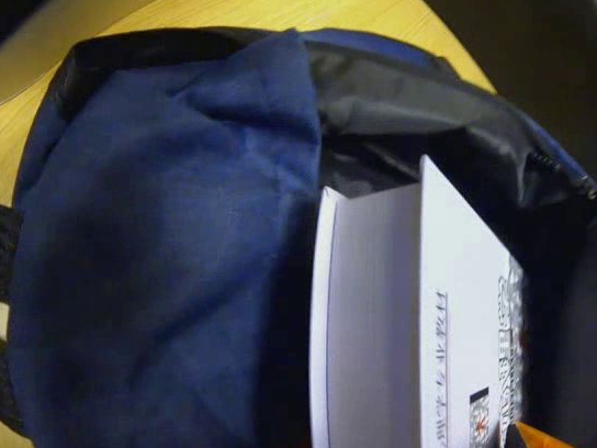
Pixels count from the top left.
What's the distance to the blue schoolbag at pixel (159, 254) from the camera position? Tell me briefly.

9.1cm or so.

If I'm looking through this camera, how far away is the white book at pixel (402, 384)? Tell me briefly.

Close to 6.5cm.

Need the closer of point (552, 131) and point (351, 68) to the camera. Tell me briefly.

Should be point (351, 68).

Answer this for the image: point (390, 384) closer to the camera than point (340, 210)?

Yes.

Tell me which of point (461, 335) and point (496, 134) sits nearer to the lens. Answer in a sentence.

It's point (461, 335).

I'd like the distance from the camera to point (536, 167). Answer in a sentence.

I'd estimate 13.1cm.

